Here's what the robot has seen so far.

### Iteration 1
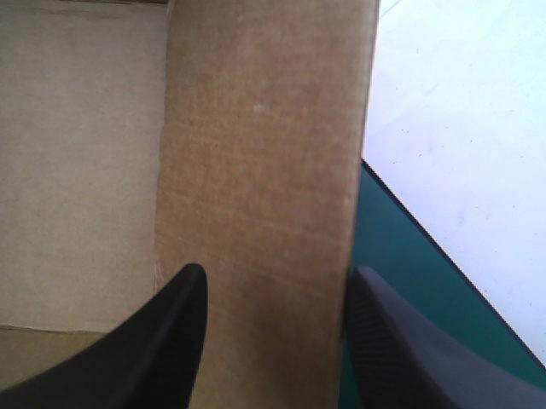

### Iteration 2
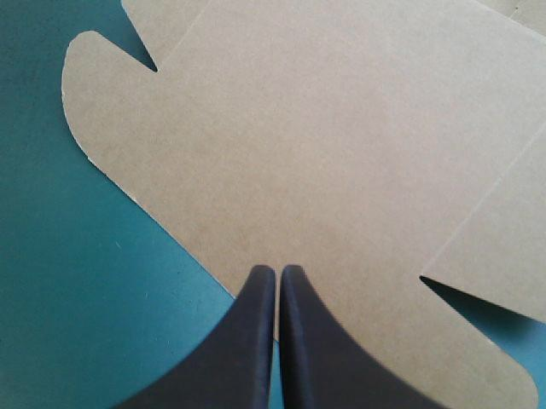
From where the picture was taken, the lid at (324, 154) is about 12.3 inches away.
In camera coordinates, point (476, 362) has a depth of 10.1 inches.
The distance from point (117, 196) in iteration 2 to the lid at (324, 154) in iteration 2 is 7.0 inches.
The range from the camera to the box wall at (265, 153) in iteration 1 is 5.6 inches.
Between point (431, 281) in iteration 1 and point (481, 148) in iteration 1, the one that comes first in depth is point (431, 281) in iteration 1.
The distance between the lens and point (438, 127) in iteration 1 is 11.9 inches.
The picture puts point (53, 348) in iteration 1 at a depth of 9.4 inches.
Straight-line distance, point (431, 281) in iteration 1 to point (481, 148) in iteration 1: 4.9 inches.
